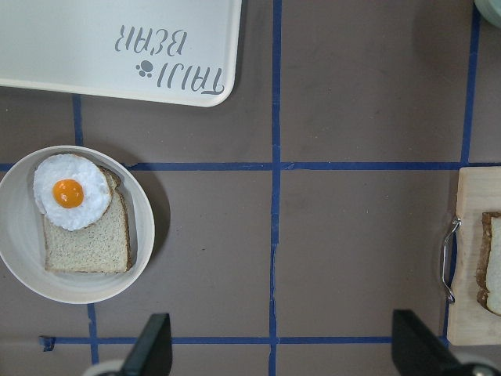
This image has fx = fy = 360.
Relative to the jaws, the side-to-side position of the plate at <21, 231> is 12 in left.
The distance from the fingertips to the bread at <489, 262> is 16 in.
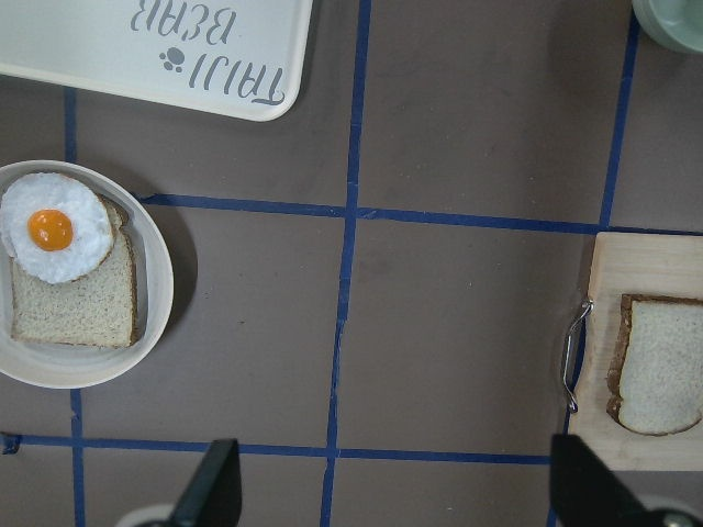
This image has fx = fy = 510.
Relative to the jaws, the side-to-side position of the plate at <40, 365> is 12 in left.
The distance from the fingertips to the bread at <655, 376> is 17 in.
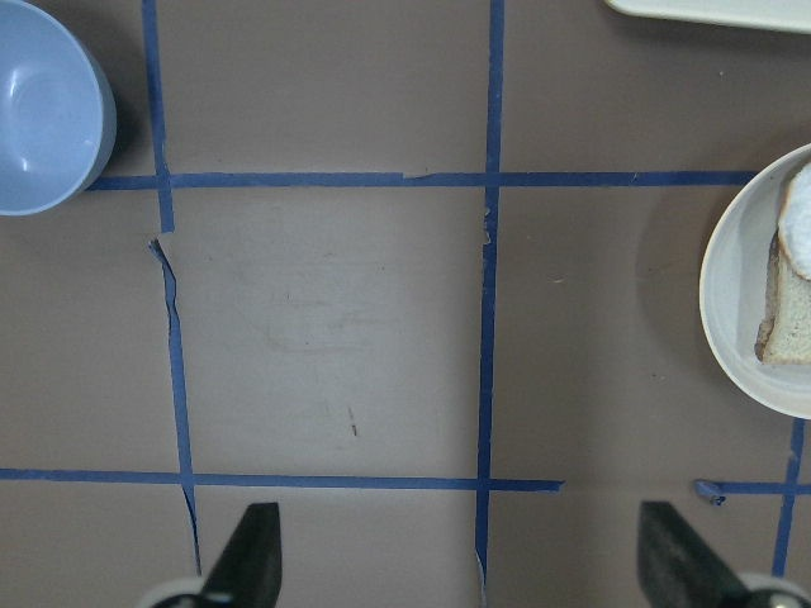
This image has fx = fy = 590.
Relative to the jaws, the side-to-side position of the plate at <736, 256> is 9 in right.
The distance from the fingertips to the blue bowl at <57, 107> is 16 in.
